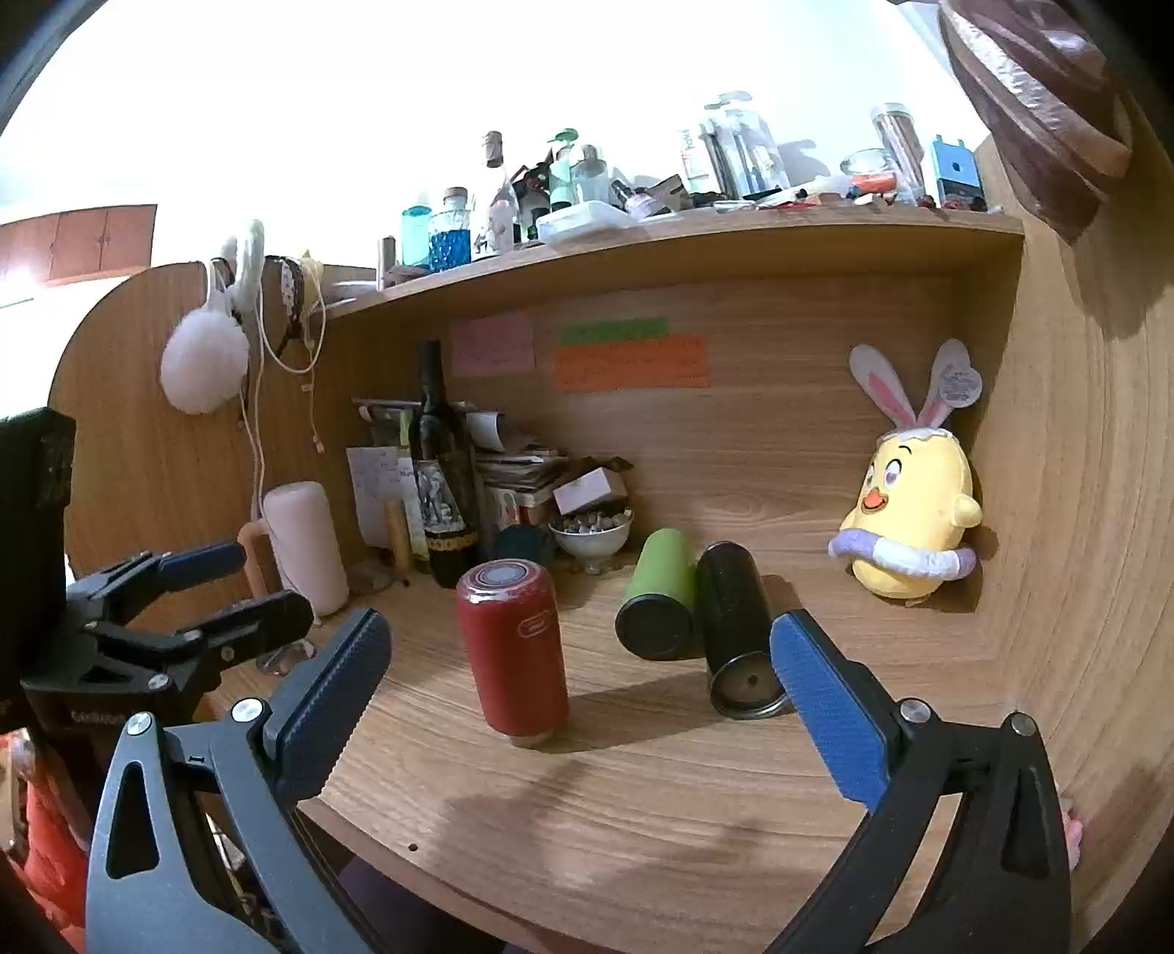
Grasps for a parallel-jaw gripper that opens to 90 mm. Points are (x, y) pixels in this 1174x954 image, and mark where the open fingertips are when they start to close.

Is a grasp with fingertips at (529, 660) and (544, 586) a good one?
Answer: Yes

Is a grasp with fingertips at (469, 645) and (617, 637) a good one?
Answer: No

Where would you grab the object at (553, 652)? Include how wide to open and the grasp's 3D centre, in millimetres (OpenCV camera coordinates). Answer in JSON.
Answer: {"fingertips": [[445, 629], [574, 608]], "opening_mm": 81, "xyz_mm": [-42, 80, 268]}

